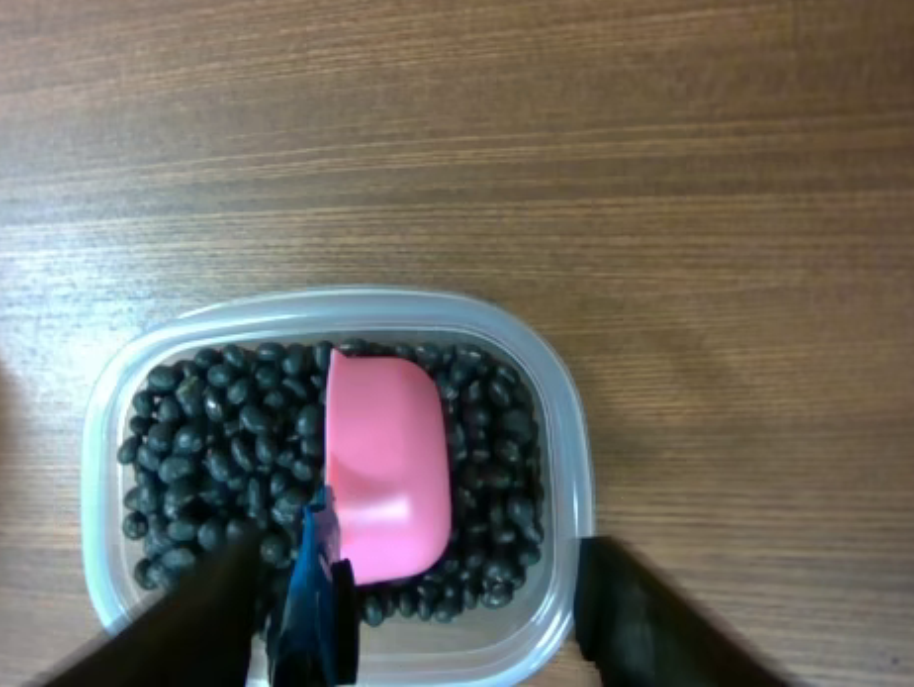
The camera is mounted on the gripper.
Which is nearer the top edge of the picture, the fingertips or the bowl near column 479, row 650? the fingertips
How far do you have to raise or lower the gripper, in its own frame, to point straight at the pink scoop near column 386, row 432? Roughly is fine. 4 cm down
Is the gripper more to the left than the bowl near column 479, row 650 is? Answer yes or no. yes
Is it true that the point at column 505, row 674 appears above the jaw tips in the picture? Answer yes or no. no
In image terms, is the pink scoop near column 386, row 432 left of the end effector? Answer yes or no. yes
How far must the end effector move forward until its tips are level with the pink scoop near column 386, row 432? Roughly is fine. ~9 cm
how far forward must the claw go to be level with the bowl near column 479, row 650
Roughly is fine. ~6 cm
